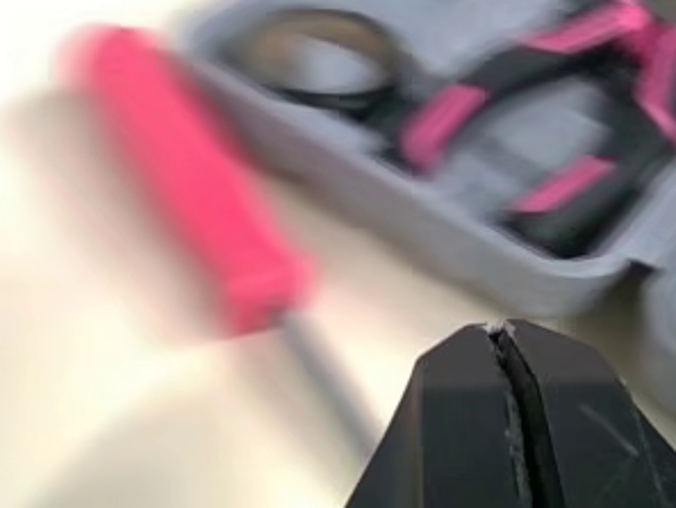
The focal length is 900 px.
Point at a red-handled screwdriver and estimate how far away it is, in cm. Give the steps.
Location: (146, 99)
Edge pixels: (199, 261), (273, 215)
Span in the image = √((273 - 199)² + (261 - 215)²) = 87 px
Actual span ≈ 1.8 cm
Distance from the camera = focal length · actual span / span in the image = 900 · 1.8 / 87 = 18.6 cm
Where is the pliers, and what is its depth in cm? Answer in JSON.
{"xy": [611, 35], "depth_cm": 23.5}
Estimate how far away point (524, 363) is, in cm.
8.0
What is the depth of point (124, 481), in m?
0.167
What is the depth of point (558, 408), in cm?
7.2
